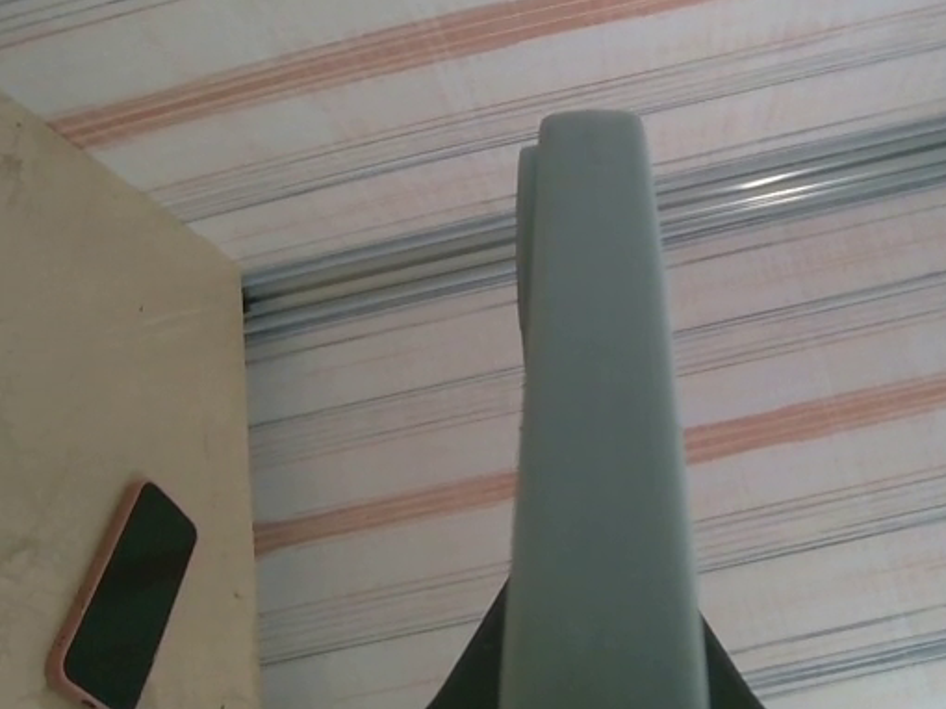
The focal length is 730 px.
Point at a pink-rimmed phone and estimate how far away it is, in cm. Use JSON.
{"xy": [127, 600], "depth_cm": 47.6}
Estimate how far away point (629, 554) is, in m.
0.063
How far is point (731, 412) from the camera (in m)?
0.734
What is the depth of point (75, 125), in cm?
52.6
